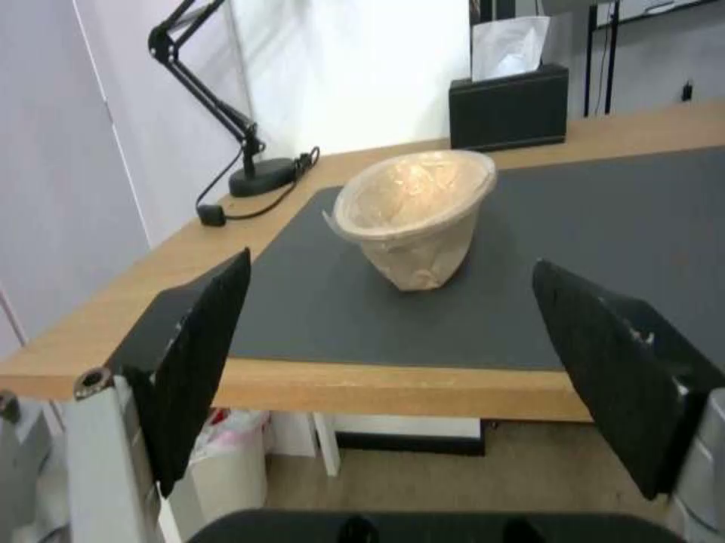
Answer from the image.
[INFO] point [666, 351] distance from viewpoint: 7.9cm
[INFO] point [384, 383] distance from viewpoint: 27.7cm
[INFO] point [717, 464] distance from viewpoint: 6.9cm
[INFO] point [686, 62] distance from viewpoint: 232.5cm
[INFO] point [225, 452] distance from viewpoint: 99.6cm
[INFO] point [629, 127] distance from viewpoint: 62.5cm
